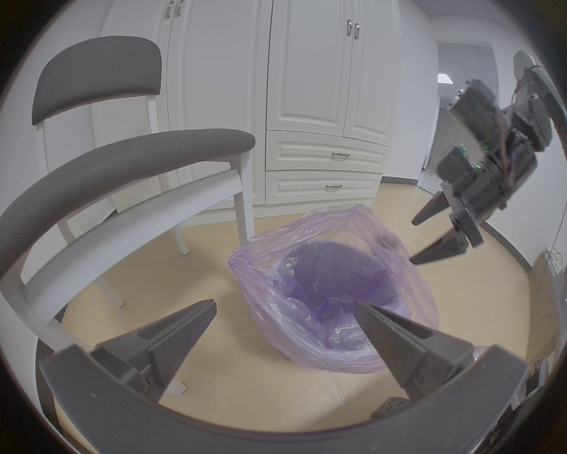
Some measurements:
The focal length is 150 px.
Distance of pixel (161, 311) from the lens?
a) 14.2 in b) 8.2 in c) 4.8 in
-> a)
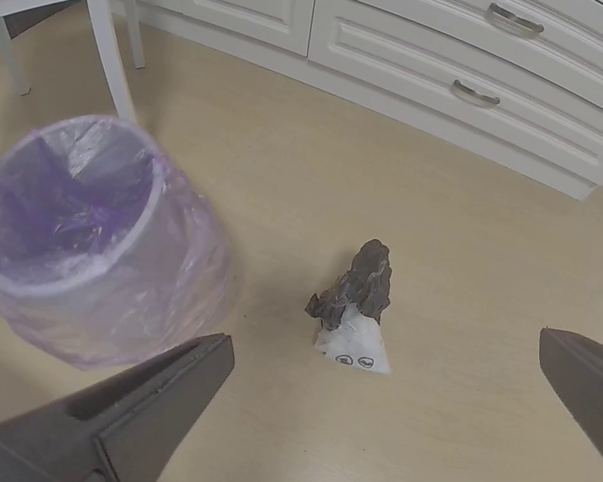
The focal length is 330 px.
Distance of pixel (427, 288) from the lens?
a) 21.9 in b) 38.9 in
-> a)
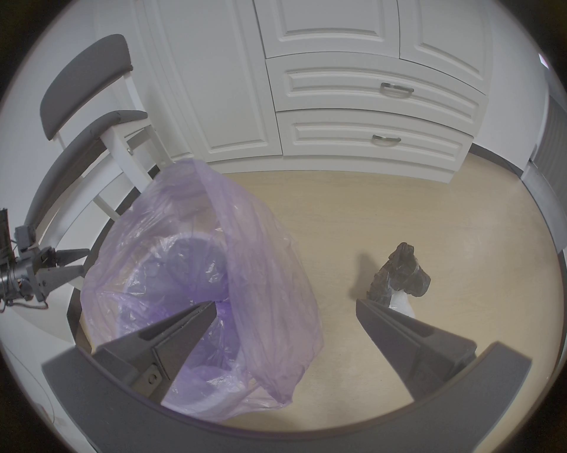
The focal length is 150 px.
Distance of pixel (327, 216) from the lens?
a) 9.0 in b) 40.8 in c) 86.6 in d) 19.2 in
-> d)
